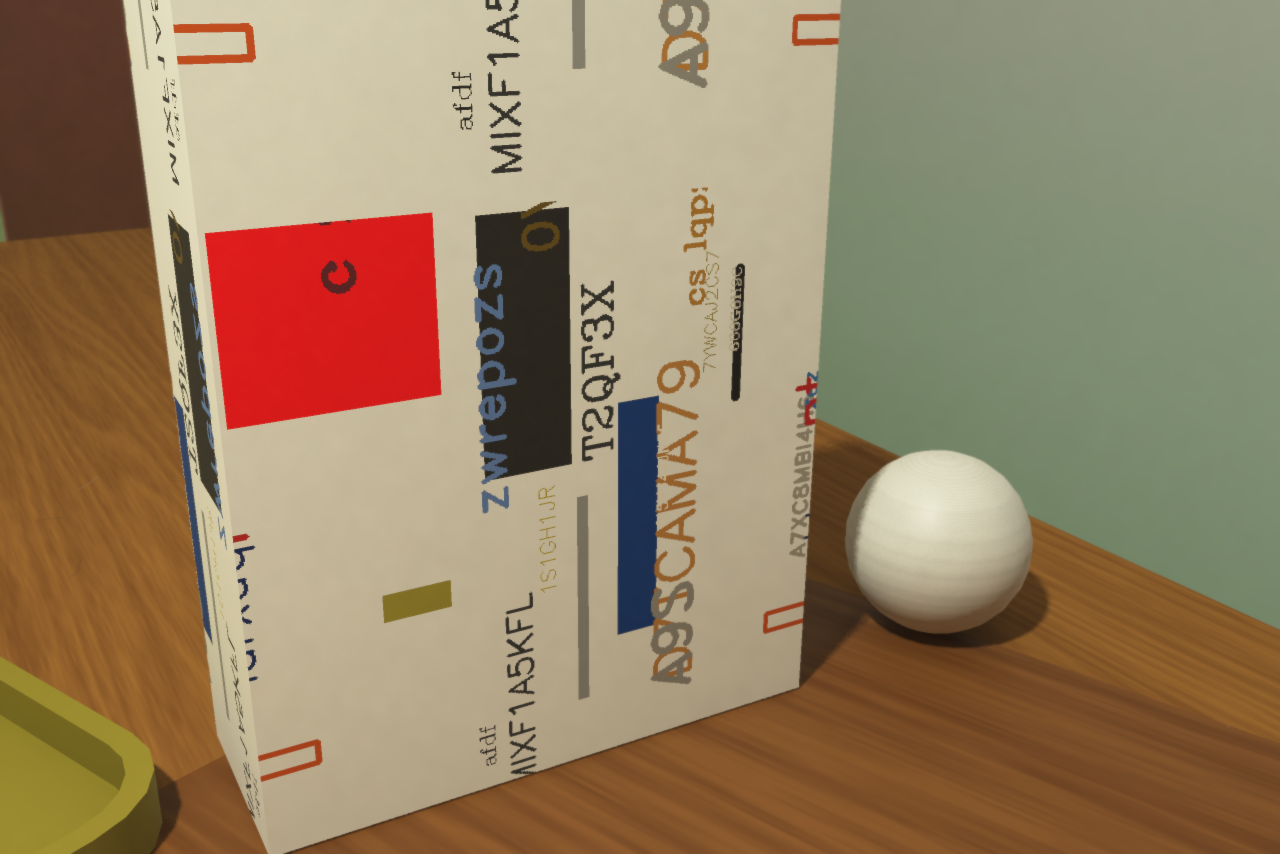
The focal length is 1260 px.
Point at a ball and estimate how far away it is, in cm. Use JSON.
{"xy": [938, 541], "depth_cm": 36.4}
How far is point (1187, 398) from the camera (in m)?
0.681
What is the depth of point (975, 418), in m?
0.817
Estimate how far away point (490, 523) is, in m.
0.294
